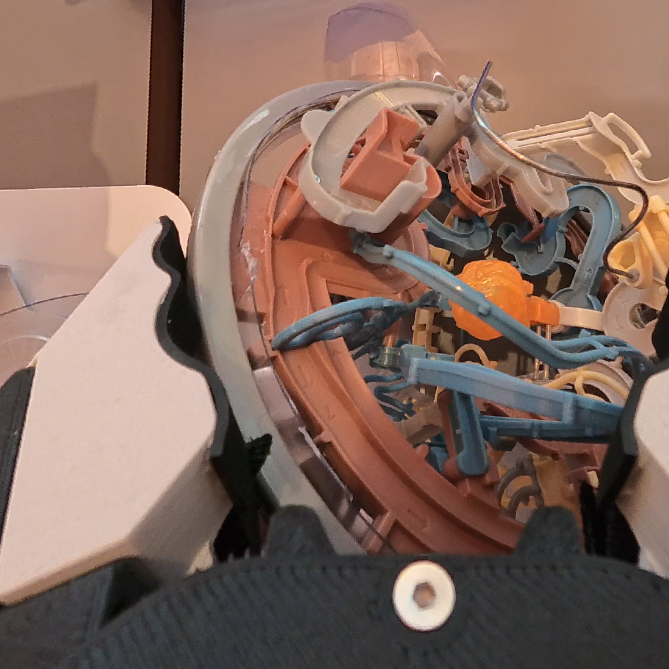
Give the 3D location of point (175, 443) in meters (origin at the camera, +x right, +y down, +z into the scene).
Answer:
(-0.021, 0.014, 0.077)

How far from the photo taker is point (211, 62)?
0.944ft

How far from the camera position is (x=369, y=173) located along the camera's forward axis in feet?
0.40

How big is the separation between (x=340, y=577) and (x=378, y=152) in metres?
0.10

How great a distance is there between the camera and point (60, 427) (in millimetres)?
82

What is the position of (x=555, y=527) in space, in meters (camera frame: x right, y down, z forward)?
(0.027, 0.022, 0.058)

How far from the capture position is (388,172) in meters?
0.12

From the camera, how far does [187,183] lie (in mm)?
293

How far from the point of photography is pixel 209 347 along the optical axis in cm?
11.3

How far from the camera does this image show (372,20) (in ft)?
0.86

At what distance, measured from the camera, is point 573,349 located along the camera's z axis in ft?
0.42

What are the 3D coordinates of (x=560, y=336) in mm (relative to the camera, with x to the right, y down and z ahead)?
(74, 0, 151)

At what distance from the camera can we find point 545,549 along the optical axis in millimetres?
57
